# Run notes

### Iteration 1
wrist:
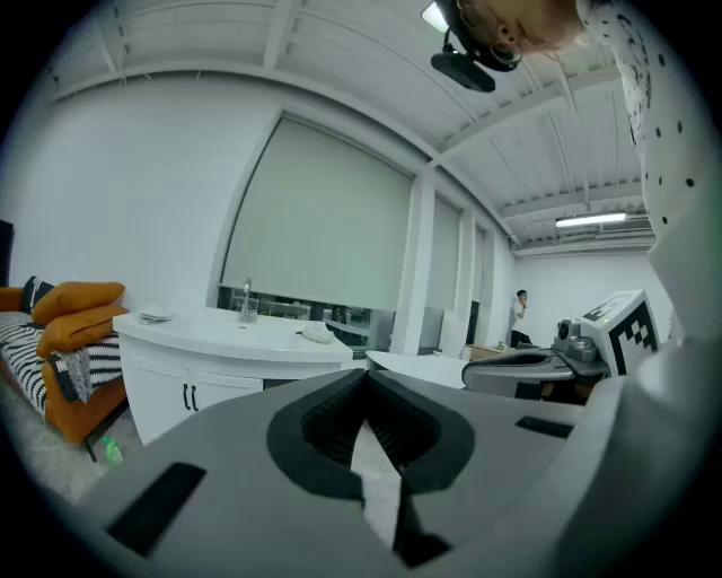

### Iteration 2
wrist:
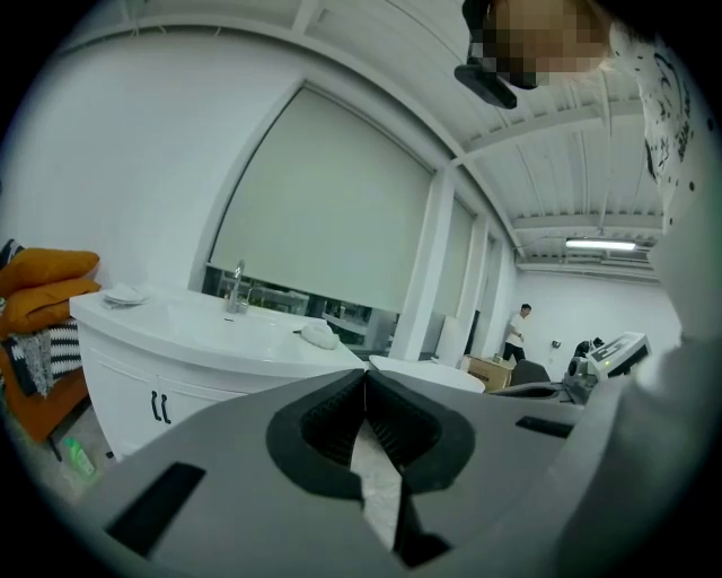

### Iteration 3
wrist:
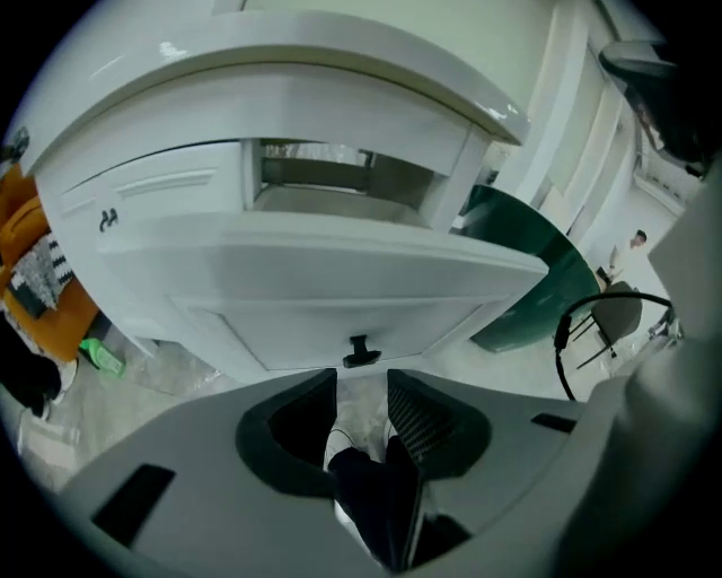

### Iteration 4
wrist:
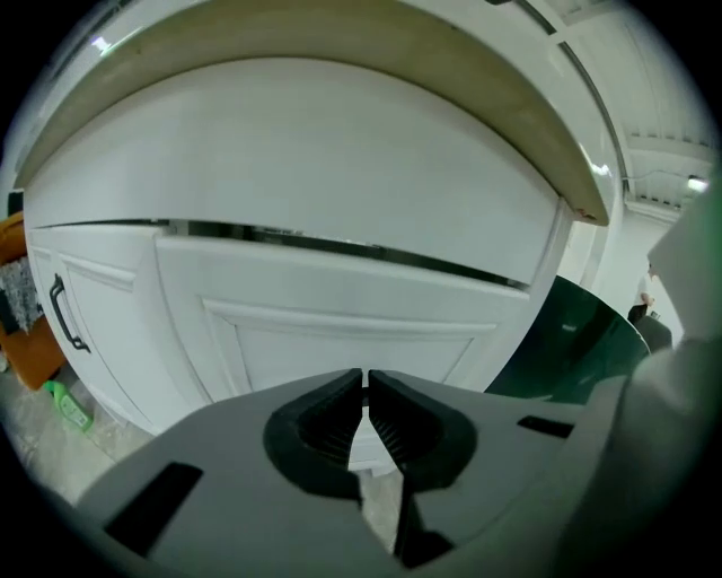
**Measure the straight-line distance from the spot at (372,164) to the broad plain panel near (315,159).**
0.03m

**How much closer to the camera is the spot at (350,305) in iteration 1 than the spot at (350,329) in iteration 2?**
0.50m

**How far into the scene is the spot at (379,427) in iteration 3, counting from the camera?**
0.49m

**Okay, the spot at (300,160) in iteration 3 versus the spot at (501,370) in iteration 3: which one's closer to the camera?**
The spot at (300,160) in iteration 3

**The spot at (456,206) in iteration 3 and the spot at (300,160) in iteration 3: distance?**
0.26m

